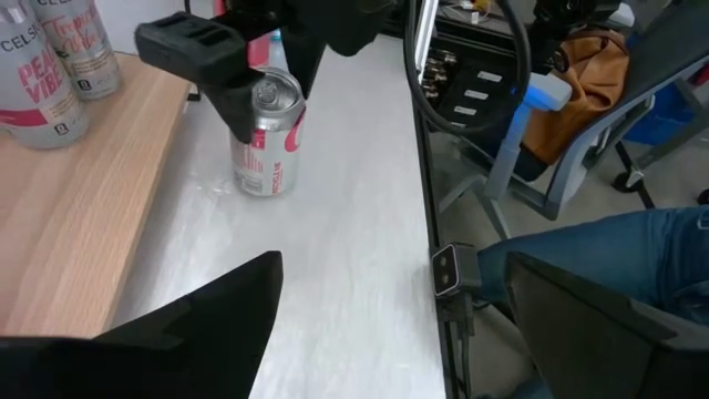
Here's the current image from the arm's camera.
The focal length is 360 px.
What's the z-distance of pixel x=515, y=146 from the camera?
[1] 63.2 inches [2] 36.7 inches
2
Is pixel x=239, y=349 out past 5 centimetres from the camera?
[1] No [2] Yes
2
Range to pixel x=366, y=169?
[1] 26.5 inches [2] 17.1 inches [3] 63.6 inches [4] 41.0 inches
2
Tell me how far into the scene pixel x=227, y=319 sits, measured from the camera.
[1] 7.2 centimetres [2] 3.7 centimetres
1
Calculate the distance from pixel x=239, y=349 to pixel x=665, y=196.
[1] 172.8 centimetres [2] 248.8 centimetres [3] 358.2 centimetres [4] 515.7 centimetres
2
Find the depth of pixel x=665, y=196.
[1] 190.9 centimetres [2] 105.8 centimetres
1
